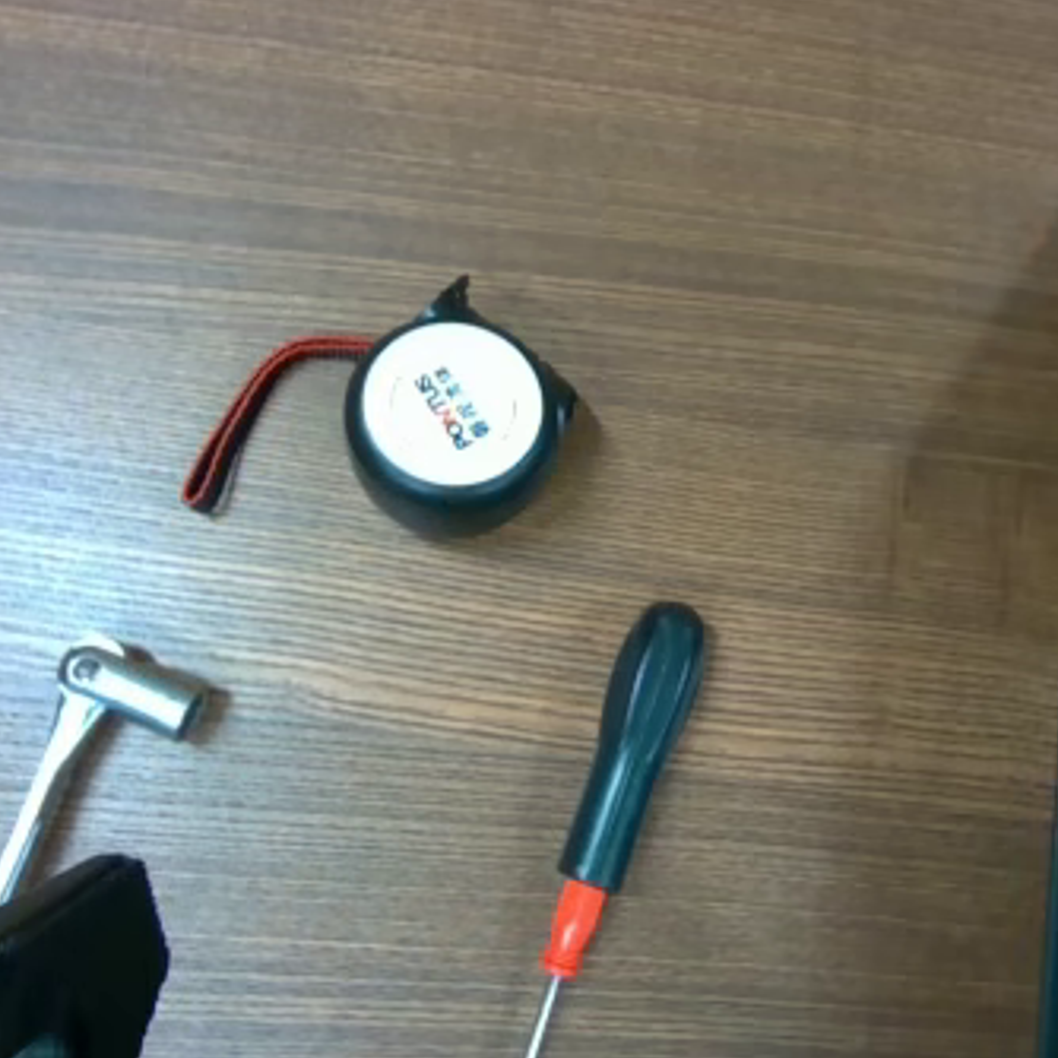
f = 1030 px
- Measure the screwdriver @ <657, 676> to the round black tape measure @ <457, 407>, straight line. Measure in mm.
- 85 millimetres
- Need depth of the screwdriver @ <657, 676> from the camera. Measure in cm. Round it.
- 27 centimetres
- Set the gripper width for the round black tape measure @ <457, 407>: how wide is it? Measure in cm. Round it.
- 5 centimetres
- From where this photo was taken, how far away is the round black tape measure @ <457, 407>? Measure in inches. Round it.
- 10 inches
